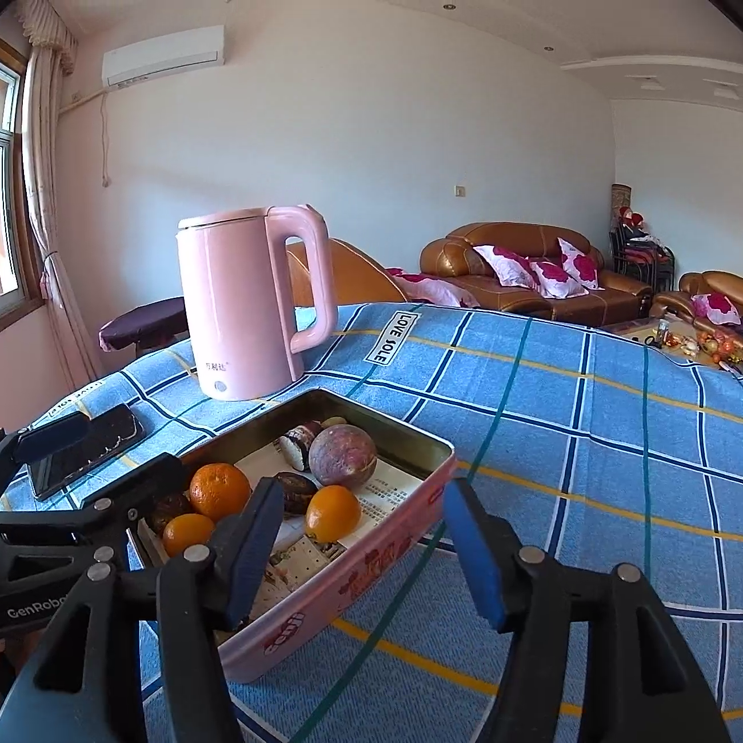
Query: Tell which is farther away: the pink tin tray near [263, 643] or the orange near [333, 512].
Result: the orange
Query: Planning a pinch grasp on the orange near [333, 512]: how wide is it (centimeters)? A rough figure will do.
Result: 3 cm
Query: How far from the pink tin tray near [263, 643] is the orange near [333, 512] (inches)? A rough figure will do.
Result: 4 in
